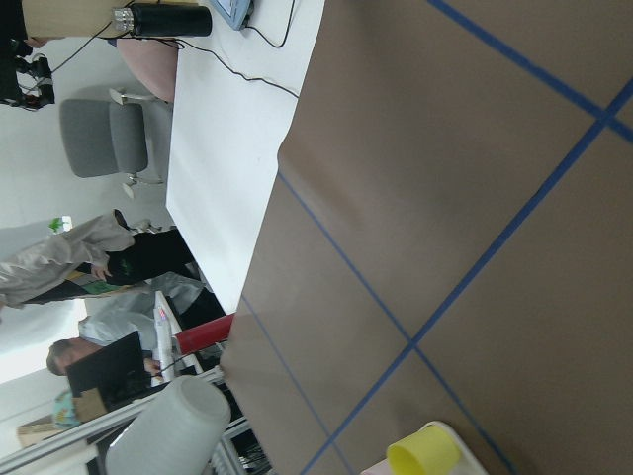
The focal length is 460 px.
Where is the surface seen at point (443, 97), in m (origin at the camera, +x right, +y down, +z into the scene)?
(0.146, -0.161, 0.531)

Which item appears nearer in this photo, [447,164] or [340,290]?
[447,164]

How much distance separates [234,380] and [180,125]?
811 millimetres

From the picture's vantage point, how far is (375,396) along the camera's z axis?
787mm

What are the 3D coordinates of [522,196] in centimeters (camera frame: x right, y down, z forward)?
(21.6, -4.2, 48.2)

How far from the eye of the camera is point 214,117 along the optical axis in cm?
126.1

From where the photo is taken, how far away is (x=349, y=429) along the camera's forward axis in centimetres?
88.5

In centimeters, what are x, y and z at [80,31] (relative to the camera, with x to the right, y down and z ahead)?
(-55.8, -48.2, 107.3)

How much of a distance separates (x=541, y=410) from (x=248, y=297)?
2.371 ft

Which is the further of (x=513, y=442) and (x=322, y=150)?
(x=322, y=150)

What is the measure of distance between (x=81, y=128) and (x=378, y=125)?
7.986ft

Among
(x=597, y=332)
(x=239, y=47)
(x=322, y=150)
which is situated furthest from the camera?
(x=239, y=47)

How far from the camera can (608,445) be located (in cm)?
47.2

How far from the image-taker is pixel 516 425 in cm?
56.1

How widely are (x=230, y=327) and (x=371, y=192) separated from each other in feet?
2.702

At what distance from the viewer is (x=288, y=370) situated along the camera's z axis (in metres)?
1.032

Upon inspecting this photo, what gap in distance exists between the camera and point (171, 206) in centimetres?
172.7

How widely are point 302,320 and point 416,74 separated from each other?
0.543 meters

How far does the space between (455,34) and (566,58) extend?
0.127 metres

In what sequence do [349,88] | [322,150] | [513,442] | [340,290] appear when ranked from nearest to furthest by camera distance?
[513,442], [349,88], [322,150], [340,290]

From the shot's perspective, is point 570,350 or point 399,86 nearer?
point 570,350

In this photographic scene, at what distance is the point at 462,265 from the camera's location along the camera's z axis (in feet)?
1.862

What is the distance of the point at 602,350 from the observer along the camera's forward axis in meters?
0.453
